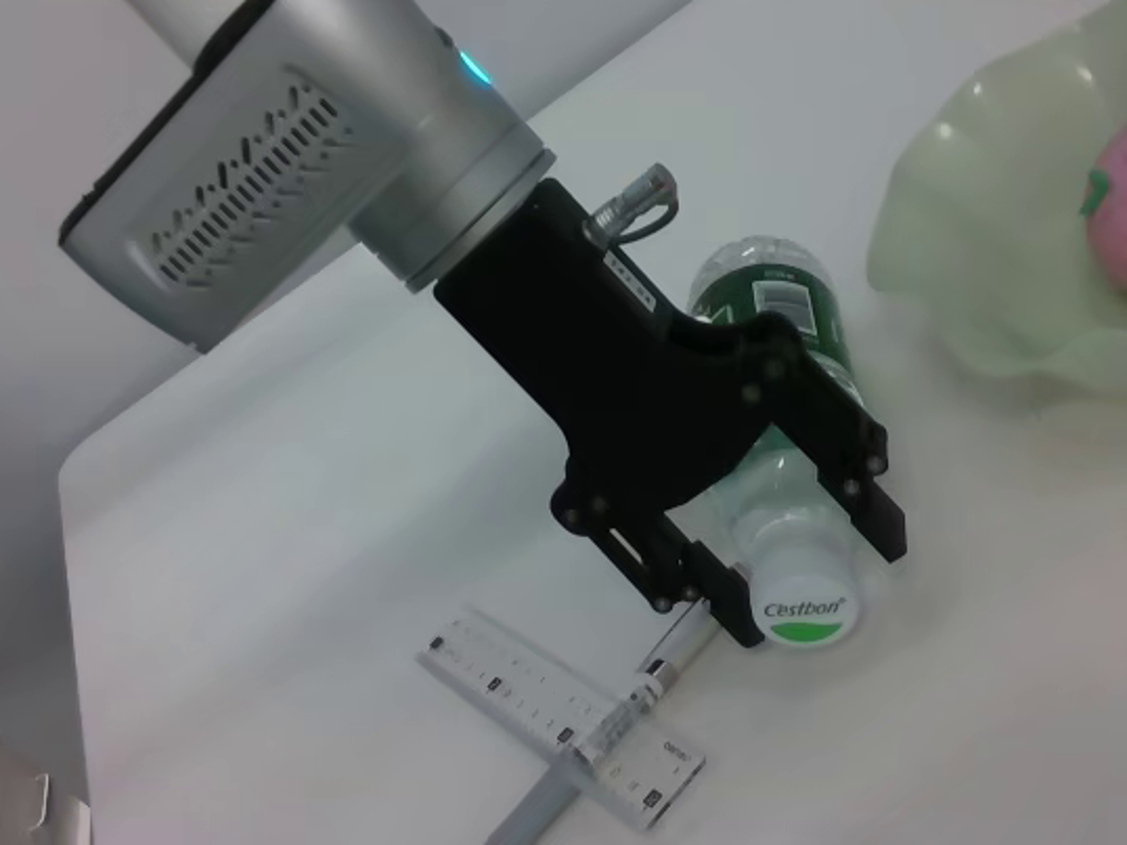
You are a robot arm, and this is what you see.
To pass between the ruler at pixel (587, 730) and the white cap at pixel (803, 583) without going around either, which side of the ruler at pixel (587, 730) should the fingers skim past, left or right? Answer: right
Which way would a fan aimed from the bottle at pixel (792, 535) at the ruler at pixel (587, 730) push the air, right or left as seen by the camera? Answer: left
A curtain is raised over the photo from its bottom edge. Which of the white cap at pixel (803, 583) or the ruler at pixel (587, 730) gets covered first? Answer: the ruler
Would a line sliding down from the top of the photo reach the ruler at pixel (587, 730) before the bottle at pixel (792, 535)? Answer: no
